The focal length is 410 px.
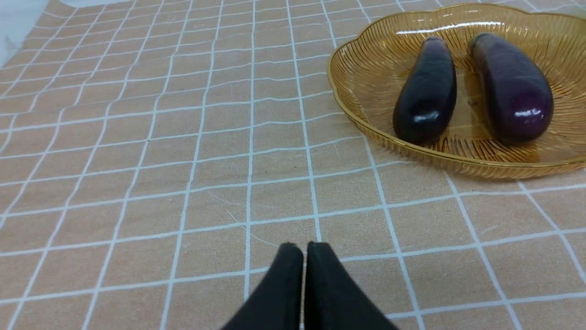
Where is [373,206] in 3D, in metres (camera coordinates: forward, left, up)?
(0.287, -0.055, -0.025)

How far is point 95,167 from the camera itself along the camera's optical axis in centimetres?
35.2

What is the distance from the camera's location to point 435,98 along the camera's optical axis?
0.308 m

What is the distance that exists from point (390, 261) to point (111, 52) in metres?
0.444

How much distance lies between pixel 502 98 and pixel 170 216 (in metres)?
0.253

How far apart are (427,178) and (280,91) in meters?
0.177

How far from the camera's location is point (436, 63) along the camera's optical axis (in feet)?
1.122

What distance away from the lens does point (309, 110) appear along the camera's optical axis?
0.381 metres

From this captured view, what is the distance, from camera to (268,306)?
81mm

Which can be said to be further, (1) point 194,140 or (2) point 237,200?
(1) point 194,140

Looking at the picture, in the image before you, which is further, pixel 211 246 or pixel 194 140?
pixel 194 140

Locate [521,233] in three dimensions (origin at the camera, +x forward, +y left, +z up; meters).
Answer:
(0.258, -0.141, -0.040)

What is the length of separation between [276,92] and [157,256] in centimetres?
20.3

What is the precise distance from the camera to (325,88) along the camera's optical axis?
0.405 meters

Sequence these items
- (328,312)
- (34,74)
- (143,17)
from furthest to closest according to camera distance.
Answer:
(143,17)
(34,74)
(328,312)

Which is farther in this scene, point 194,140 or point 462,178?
point 194,140

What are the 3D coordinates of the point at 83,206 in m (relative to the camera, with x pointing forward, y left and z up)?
(0.319, 0.162, -0.028)

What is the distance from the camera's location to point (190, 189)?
32.1 centimetres

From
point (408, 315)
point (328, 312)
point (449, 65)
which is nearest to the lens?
point (328, 312)

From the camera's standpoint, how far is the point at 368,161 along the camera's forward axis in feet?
1.053

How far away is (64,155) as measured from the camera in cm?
36.9

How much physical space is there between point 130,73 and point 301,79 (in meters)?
0.202

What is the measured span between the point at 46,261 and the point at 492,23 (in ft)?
1.406
